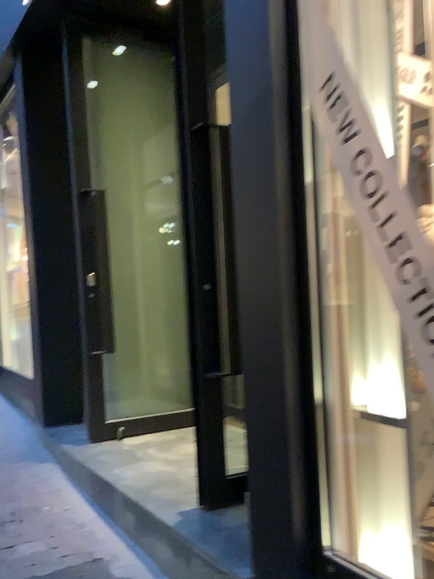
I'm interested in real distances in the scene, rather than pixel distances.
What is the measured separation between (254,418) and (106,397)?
8.43ft

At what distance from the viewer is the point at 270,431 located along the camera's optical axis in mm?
1872

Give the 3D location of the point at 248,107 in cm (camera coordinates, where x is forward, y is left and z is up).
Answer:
(194, -9, 53)

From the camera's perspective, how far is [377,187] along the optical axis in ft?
5.23

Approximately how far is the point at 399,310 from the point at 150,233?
9.94 ft

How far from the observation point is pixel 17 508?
10.7 ft

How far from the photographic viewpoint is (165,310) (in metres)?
4.34

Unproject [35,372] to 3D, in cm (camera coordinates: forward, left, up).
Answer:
(466, 128, -59)

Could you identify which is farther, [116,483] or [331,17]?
[116,483]

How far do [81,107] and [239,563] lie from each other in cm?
296

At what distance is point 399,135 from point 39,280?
9.85 feet

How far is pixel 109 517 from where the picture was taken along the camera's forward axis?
9.98 feet

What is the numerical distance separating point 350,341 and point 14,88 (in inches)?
162

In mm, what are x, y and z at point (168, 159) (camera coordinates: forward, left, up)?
(4493, 329, 881)

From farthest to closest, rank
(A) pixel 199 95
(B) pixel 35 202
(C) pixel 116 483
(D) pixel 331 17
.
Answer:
(B) pixel 35 202, (C) pixel 116 483, (A) pixel 199 95, (D) pixel 331 17

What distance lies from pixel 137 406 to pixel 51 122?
2.04 metres

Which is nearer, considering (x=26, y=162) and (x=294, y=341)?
(x=294, y=341)

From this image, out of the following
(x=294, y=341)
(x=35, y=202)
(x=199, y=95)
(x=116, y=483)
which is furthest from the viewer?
(x=35, y=202)

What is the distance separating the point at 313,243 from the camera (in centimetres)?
182

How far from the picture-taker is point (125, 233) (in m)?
4.34

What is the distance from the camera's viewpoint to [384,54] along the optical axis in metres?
3.06

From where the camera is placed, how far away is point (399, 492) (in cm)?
301
